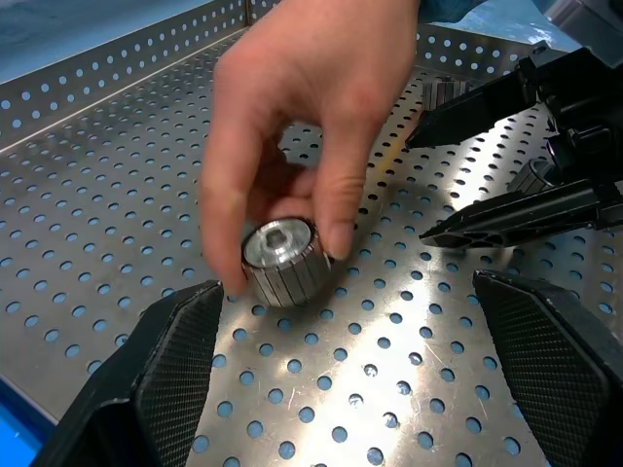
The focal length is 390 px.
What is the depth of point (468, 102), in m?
0.223
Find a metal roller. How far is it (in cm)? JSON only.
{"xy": [286, 267], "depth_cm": 16.7}
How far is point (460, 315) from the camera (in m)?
0.209
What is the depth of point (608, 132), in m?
0.163
